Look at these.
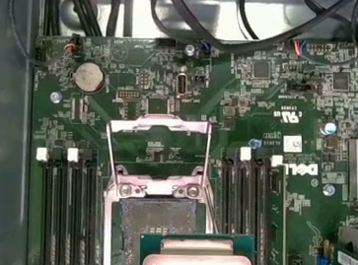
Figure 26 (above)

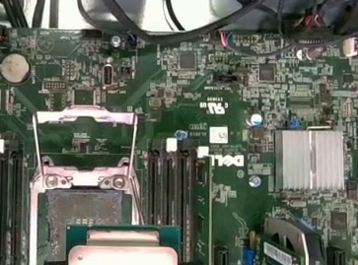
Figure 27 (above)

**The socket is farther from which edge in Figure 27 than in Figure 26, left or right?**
right

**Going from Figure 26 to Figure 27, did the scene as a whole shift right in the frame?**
no

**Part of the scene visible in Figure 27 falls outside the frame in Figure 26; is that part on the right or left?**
right

